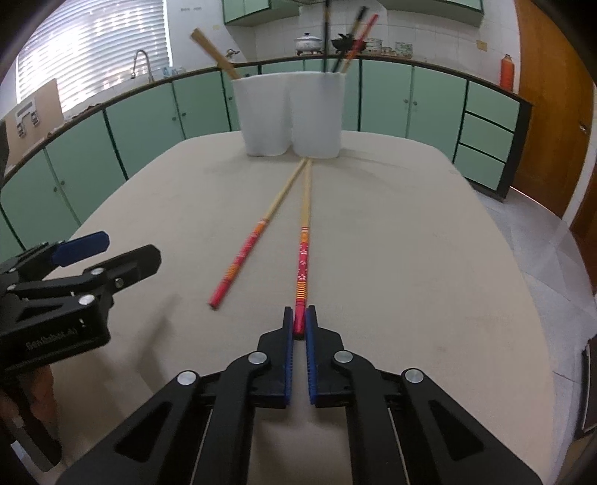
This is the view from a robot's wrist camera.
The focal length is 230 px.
Input: Where along the depth axis is the point at (143, 129), counting from the camera? Measure in cm.
Output: 104.8
Input: Check whether the point at (170, 190) lies at a greater depth than the point at (456, 219). Answer yes or no.
Output: yes
Input: Estimate how far from the lens the point at (330, 106) is. Measure in cm.
Output: 24.0
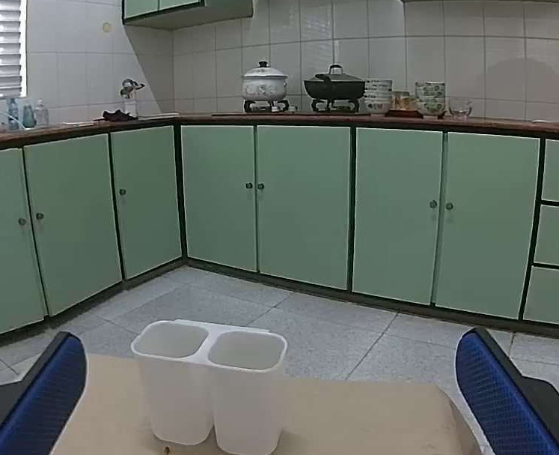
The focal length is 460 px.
Input: Where along the depth axis is the point at (132, 227), counting from the camera? Measure in cm.
Output: 208.9
Input: Estimate how far from the lens the point at (348, 218) is. Measure in cm.
Output: 189.0
